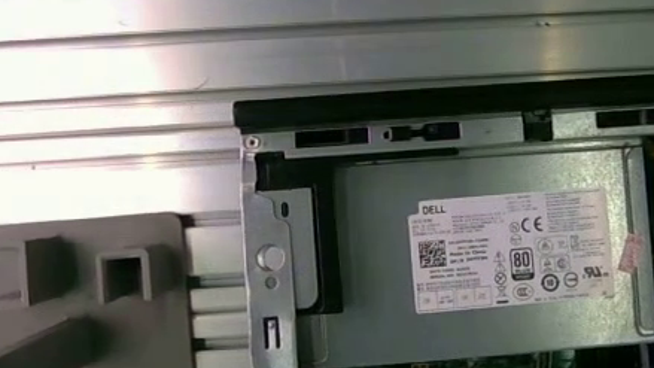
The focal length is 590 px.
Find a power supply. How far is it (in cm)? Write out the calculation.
Pixel: (495, 252)
Opposite edges: (340, 249), (647, 227)
Size in pixels = √((647 - 340)² + (249 - 227)²) = 308 px
True size ≈ 11.9 cm
Distance from the camera = focal length × true size / size in pixels = 590 × 11.9 / 308 = 22.8 cm
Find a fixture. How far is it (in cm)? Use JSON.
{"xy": [35, 367], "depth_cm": 30.1}
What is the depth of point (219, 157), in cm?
38.3
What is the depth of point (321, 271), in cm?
21.2
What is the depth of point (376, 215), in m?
0.224
